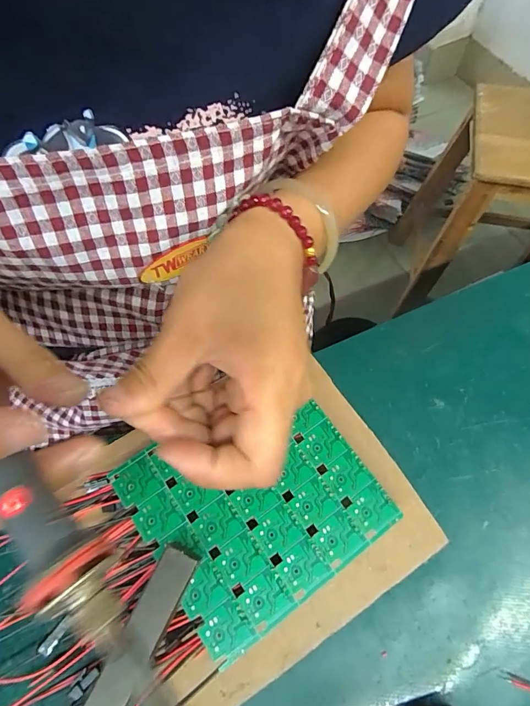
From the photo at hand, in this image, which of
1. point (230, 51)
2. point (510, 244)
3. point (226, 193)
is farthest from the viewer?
point (510, 244)

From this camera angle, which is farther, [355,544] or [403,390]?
[403,390]

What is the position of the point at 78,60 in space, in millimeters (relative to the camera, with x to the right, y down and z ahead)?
(-76, -119, 163)

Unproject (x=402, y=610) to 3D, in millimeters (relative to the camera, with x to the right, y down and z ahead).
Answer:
(81, 152, 224)

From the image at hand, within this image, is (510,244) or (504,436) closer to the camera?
(504,436)

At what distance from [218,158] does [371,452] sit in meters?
0.20

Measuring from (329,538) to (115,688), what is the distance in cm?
13.0

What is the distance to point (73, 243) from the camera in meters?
0.19

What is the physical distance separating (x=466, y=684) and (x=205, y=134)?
0.31 meters

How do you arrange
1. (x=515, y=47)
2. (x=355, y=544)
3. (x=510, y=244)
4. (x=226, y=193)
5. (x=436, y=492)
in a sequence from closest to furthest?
(x=226, y=193) → (x=355, y=544) → (x=436, y=492) → (x=510, y=244) → (x=515, y=47)

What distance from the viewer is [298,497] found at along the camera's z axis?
233 millimetres

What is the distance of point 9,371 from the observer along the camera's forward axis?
0.520 feet

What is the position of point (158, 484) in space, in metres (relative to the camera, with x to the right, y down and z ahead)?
(-0.064, 0.080, 0.234)

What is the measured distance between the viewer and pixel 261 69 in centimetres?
16.9

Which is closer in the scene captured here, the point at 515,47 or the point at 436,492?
the point at 436,492

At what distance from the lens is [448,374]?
0.29 m

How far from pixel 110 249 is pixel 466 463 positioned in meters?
0.26

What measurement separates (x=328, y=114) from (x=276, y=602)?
0.833 ft

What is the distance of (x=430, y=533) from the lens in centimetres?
23.9

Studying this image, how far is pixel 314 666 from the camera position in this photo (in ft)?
0.70

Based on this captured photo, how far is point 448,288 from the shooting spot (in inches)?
53.29

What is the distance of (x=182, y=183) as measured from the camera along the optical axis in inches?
7.21

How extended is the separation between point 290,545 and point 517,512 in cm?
14.8
